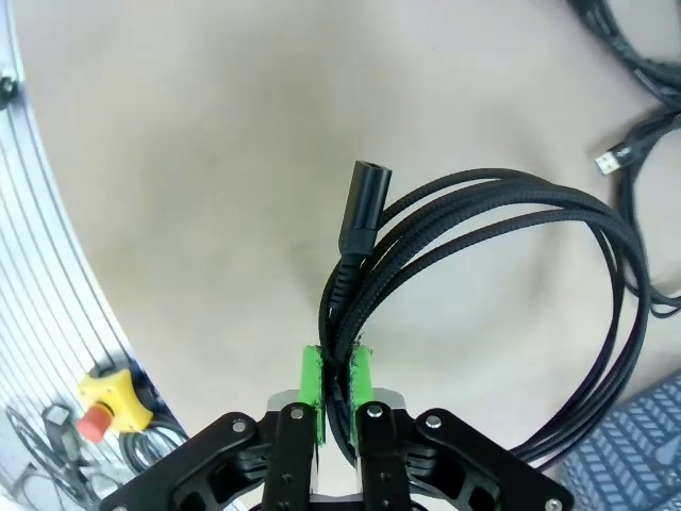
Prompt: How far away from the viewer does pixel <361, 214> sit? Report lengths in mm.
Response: Roughly 124 mm.

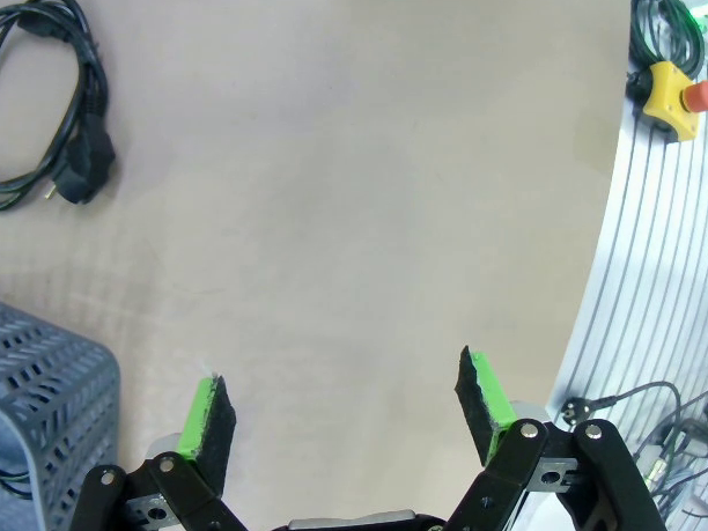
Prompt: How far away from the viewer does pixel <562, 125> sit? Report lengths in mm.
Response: Roughly 263 mm.

